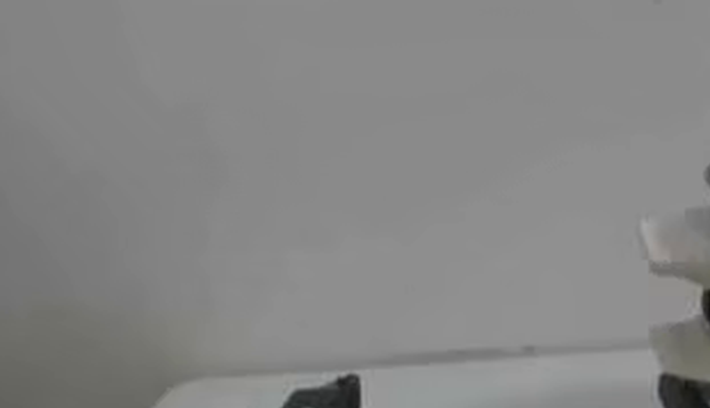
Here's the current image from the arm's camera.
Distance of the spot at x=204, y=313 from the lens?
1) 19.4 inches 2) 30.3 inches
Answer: 2)
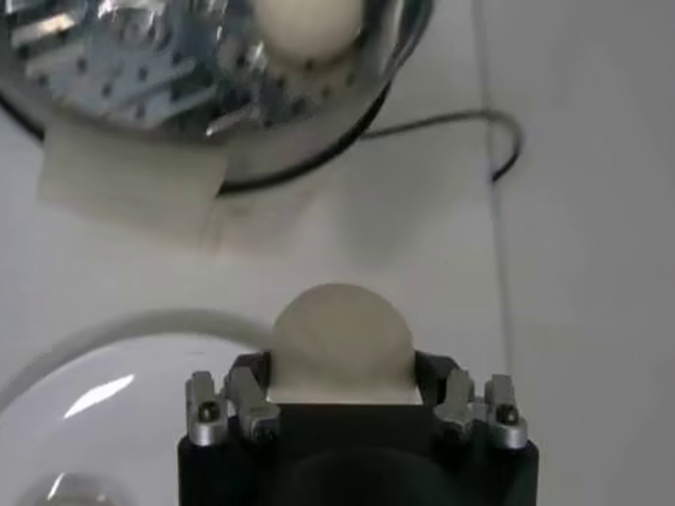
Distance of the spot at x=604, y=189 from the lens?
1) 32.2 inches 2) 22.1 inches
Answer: 2)
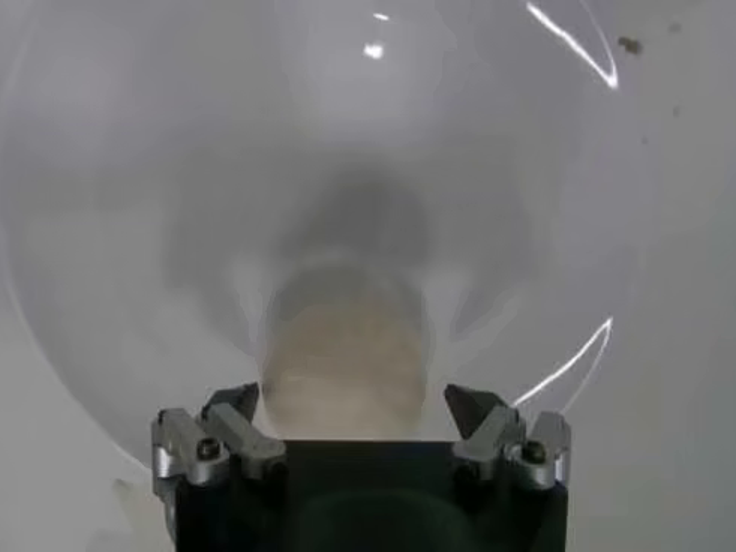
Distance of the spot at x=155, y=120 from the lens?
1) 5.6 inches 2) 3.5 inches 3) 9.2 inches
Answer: 3)
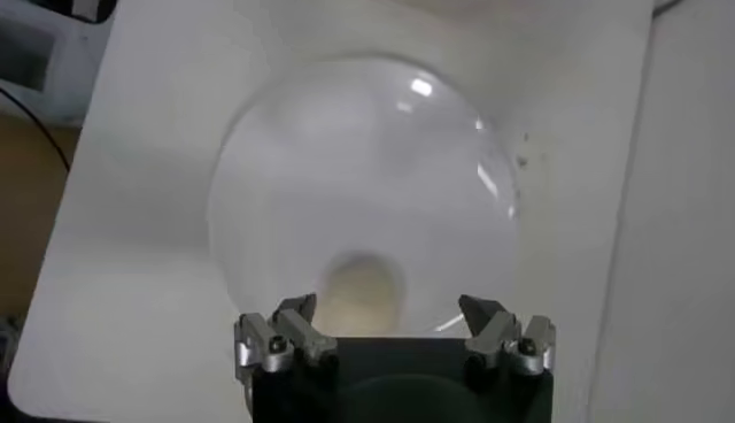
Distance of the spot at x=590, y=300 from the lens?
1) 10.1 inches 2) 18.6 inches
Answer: 2)
